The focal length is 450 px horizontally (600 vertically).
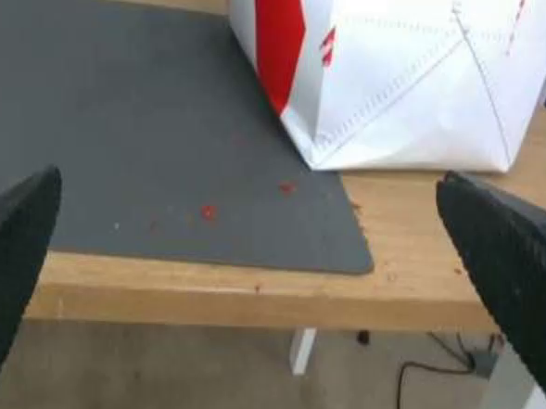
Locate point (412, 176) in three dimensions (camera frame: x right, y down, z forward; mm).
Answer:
(105, -16, 357)

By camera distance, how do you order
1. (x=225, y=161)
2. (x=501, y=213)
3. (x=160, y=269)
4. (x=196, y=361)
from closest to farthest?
(x=501, y=213)
(x=160, y=269)
(x=225, y=161)
(x=196, y=361)

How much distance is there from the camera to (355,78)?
31.6 centimetres

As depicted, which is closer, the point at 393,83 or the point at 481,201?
the point at 481,201

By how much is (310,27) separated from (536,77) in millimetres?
175

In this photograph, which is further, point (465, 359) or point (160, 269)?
point (465, 359)

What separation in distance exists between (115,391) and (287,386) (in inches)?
17.96

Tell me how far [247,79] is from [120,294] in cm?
25.1

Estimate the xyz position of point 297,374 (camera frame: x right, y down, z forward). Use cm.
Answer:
(6.3, 35.1, 126.4)

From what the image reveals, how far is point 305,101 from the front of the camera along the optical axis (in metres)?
0.326

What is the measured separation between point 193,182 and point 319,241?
0.086 m

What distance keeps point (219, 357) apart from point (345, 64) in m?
1.014

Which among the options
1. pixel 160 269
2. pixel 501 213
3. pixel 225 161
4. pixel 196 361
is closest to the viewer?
pixel 501 213

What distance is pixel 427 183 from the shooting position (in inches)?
13.96

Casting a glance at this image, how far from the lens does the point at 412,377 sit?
1.377 m

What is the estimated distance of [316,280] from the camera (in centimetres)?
24.8

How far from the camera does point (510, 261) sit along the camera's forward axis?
0.331 ft

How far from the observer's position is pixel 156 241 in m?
0.244

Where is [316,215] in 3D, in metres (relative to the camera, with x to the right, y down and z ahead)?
(0.027, 0.005, 0.291)

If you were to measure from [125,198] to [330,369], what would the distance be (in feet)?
3.706

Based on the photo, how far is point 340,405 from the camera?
1.237 metres

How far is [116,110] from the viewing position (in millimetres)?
341

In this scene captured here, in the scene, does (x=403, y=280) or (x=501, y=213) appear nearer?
(x=501, y=213)
